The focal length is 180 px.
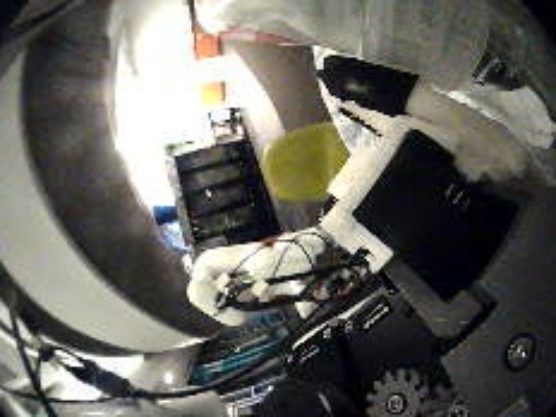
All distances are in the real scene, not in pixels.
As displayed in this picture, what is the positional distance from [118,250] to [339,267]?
7.902ft

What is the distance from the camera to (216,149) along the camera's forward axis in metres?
3.70

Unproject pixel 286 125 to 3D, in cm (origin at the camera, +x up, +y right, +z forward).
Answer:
(113.7, 11.6, 240.6)

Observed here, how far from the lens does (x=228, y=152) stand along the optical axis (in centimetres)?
378.2

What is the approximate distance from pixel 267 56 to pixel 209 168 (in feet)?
7.76

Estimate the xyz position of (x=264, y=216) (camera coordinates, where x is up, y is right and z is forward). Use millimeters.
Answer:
(-187, -296, 4107)

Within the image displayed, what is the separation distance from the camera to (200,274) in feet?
1.64

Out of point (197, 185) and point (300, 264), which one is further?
point (197, 185)

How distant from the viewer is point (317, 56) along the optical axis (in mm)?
481

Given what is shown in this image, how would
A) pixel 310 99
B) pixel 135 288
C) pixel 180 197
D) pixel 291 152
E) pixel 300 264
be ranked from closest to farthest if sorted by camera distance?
1. pixel 300 264
2. pixel 291 152
3. pixel 135 288
4. pixel 310 99
5. pixel 180 197

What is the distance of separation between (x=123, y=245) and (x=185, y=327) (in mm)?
1853

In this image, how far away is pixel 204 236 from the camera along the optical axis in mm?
3718

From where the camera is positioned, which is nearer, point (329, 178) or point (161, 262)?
point (329, 178)

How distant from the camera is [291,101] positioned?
2363mm

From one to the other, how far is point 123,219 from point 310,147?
98.49 inches

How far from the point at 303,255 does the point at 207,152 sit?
375.3 centimetres

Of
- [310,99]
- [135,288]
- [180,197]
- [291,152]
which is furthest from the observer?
[180,197]

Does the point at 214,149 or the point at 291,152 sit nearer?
the point at 291,152

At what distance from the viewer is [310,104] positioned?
2303 millimetres

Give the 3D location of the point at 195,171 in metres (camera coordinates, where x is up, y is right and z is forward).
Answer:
(0.781, -1.692, 3.549)

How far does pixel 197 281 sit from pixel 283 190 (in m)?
0.81

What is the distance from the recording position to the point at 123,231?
1.91 meters

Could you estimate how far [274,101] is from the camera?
236.6cm
